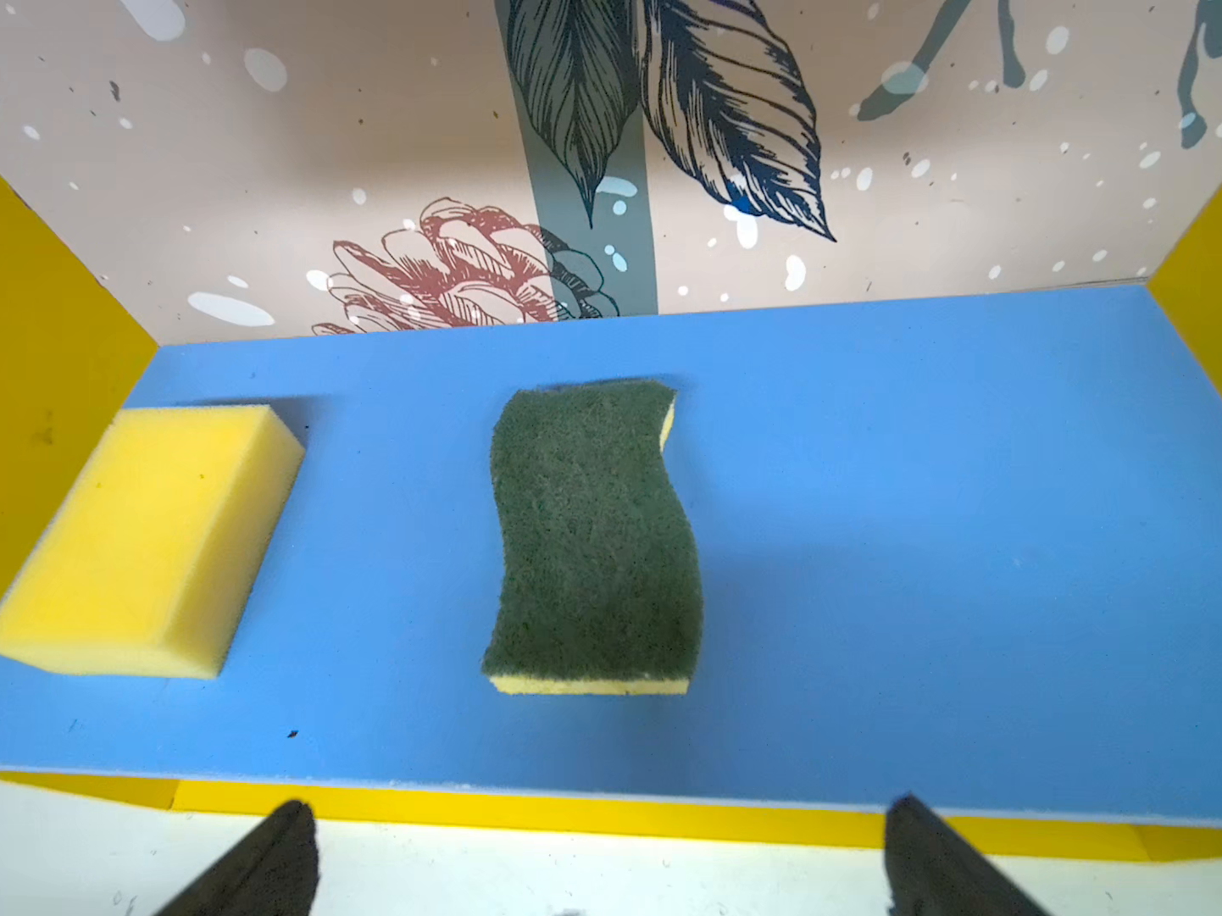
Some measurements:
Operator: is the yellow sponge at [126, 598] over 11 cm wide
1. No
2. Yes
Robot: 1
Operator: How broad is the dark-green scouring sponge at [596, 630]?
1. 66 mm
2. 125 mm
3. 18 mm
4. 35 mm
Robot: 1
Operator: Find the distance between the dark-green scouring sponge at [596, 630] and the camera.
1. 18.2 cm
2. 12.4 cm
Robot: 1
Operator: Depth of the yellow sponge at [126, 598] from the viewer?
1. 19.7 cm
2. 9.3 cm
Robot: 1
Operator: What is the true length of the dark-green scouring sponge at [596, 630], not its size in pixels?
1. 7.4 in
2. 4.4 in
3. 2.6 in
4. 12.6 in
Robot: 2
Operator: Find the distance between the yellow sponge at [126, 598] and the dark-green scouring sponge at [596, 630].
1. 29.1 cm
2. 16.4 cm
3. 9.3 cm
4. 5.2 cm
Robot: 2
